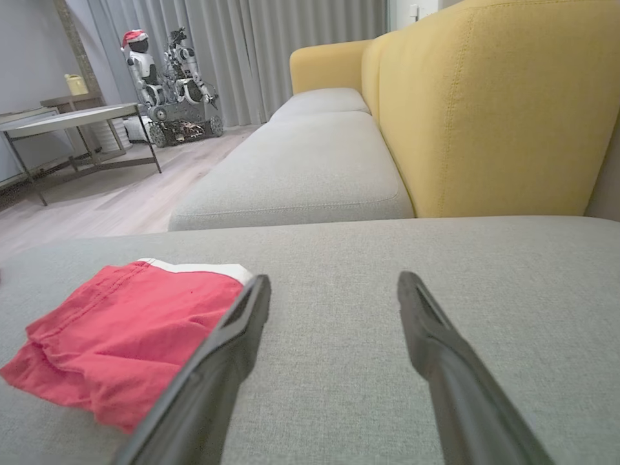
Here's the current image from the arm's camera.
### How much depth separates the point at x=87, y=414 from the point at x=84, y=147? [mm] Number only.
2537

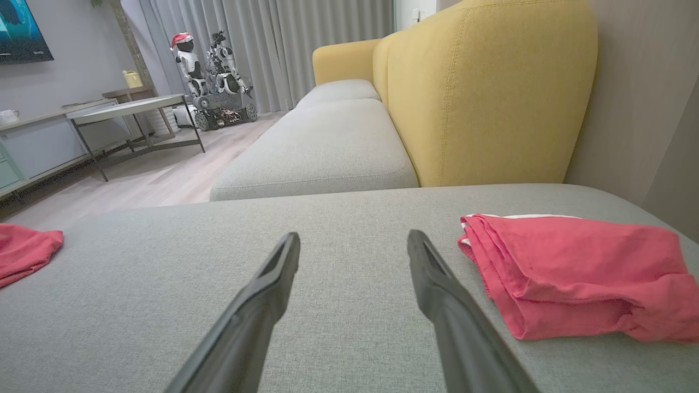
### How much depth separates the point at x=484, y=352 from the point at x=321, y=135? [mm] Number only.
813

